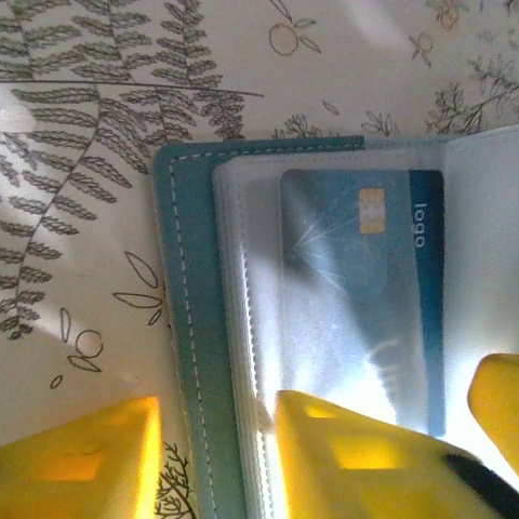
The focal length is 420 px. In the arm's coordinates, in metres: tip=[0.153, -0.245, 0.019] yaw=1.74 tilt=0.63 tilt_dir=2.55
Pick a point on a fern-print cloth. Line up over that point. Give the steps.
Fern-print cloth: at (16, 118)
Going straight down, the gripper lands at: (210, 409)
Offset right in the image ≈ -0.040 m
Offset up in the image ≈ 0.064 m
Image right, in the arm's axes = (cos(yaw), sin(yaw)) = (cos(1.74), sin(1.74)) = (-0.168, 0.986)
Image up, in the arm's axes = (-sin(yaw), cos(yaw)) = (-0.986, -0.168)
Move = offset right × image right + offset up × image up = -0.040 × (-0.168, 0.986) + 0.064 × (-0.986, -0.168) = (-0.056, -0.050) m
New position = tip + move = (0.153, -0.245) + (-0.056, -0.050) = (0.097, -0.295) m
Length of the move = √((-0.056)² + (-0.050)²) = 0.075 m
Lined up already (within 0.02 m)? 0.075 ≥ 0.02, so no
